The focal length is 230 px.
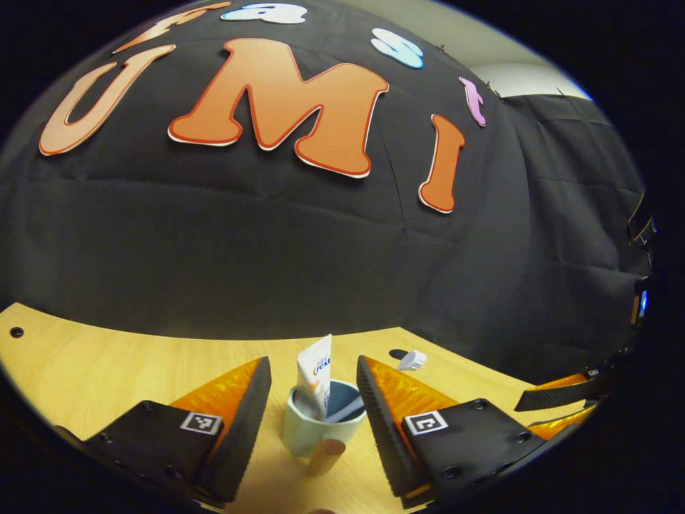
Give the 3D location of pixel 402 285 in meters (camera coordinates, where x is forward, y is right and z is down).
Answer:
(0.596, 0.162, 0.085)

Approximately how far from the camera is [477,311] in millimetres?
846

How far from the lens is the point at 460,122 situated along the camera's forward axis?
1.863ft

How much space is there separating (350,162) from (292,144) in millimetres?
120

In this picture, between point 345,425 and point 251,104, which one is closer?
point 345,425

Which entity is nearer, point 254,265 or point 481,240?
point 254,265

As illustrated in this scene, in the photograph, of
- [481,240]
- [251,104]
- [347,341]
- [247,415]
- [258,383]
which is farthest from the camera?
[481,240]

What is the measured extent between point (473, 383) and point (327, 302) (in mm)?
415

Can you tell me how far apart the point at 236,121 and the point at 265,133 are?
5.7cm

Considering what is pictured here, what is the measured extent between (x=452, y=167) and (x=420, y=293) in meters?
0.438

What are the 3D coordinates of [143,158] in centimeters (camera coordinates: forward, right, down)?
(21.8, -29.7, -17.9)

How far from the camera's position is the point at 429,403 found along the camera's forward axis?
7.9cm

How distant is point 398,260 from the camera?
1.832ft

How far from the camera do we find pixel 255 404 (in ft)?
0.291

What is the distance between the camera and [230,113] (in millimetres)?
269

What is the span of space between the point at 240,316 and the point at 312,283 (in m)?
0.161

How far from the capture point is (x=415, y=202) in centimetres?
53.5

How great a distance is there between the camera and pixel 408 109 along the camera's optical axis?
1.466 ft

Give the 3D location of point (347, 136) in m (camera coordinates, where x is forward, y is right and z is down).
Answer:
(0.391, 0.018, -0.267)

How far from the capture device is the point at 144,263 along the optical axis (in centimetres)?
26.5

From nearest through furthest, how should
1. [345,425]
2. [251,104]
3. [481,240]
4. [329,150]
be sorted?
1. [345,425]
2. [251,104]
3. [329,150]
4. [481,240]

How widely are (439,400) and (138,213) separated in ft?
1.385

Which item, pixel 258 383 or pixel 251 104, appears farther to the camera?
pixel 251 104
